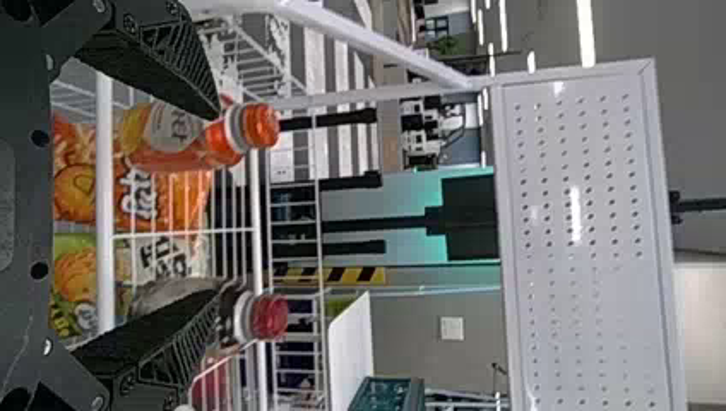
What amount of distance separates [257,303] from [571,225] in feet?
1.234

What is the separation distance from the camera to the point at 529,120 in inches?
18.41

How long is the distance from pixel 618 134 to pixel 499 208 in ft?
0.545

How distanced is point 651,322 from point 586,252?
4.26 inches

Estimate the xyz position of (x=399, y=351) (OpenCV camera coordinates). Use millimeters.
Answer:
(210, 852, 2130)

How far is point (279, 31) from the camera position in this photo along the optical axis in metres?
2.745

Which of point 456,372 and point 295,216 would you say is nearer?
point 456,372

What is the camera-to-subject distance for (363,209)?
7.445ft

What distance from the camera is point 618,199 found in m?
0.443

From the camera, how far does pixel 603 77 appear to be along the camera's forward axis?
0.453 meters

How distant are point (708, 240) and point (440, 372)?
5.633ft

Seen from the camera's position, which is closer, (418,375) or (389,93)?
(389,93)

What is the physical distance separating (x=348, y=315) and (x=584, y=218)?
3.525ft

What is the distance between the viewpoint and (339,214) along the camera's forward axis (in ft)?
7.562

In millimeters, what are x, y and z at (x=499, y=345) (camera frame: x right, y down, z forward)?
(725, 753, 1969)

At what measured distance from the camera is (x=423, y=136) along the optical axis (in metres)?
8.399

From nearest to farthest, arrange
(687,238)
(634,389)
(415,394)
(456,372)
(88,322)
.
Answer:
(634,389) < (88,322) < (415,394) < (456,372) < (687,238)

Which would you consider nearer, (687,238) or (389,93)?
(389,93)

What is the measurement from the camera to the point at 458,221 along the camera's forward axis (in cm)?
136.7

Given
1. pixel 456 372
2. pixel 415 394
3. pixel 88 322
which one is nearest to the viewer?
pixel 88 322

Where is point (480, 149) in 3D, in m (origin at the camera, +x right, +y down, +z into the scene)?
(2.636, -1.221, 8.349)

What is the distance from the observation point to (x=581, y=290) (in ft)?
1.474

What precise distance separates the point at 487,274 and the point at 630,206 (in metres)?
1.696
